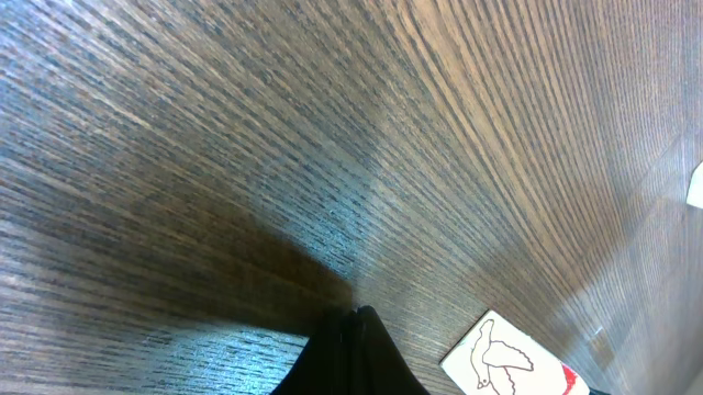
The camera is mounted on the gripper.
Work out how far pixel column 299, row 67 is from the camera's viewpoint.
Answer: 2.6 in
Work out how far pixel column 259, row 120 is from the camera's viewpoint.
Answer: 2.6 in
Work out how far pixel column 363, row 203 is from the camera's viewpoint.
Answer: 3.4 in
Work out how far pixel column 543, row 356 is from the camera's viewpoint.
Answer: 4.8 in
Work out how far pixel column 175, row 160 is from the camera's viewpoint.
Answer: 2.4 in
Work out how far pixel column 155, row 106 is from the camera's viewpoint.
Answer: 2.3 in
